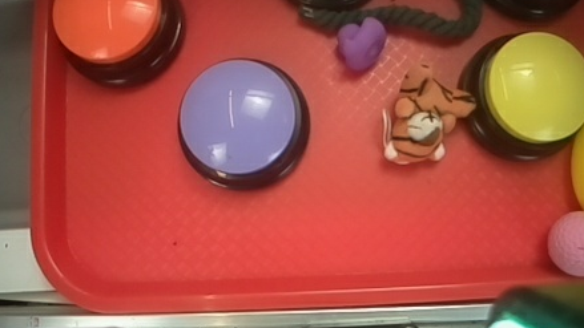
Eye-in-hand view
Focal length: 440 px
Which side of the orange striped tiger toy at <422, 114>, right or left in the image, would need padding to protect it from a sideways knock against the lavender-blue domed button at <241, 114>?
Left.
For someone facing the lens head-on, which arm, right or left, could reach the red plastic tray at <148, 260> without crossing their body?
Right.
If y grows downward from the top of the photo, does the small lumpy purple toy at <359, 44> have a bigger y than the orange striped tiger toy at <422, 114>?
No.
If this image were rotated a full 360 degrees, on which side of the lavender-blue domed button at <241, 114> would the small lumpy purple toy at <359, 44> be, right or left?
Right.
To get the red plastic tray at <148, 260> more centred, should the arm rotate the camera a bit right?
No.
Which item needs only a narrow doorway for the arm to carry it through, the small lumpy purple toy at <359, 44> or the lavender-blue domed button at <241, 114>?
The small lumpy purple toy.
